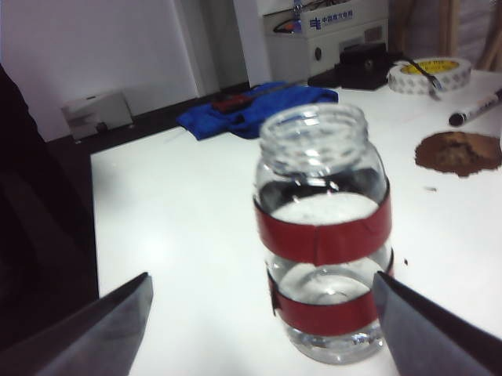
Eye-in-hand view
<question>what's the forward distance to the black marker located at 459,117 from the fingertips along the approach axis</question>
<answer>0.336 m</answer>
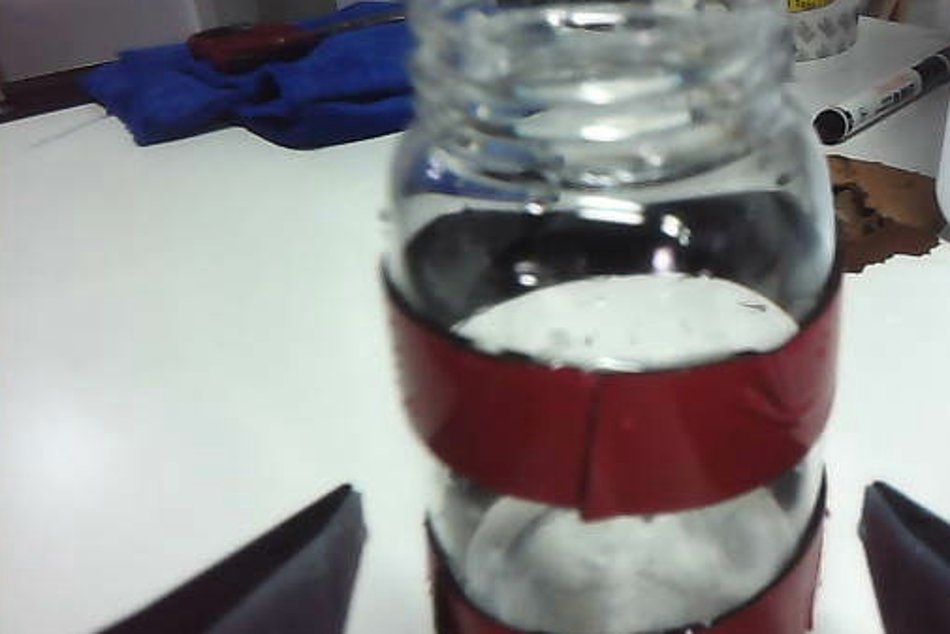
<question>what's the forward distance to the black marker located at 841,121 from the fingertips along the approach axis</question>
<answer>0.317 m</answer>
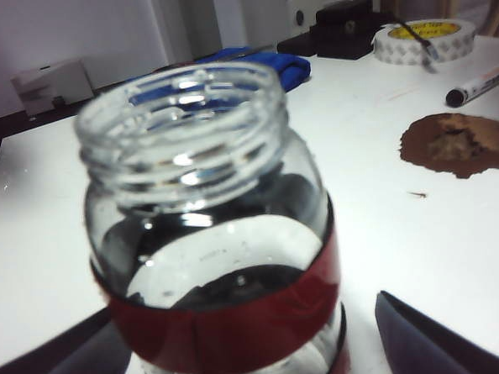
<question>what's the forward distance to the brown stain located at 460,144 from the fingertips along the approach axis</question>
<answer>0.211 m</answer>
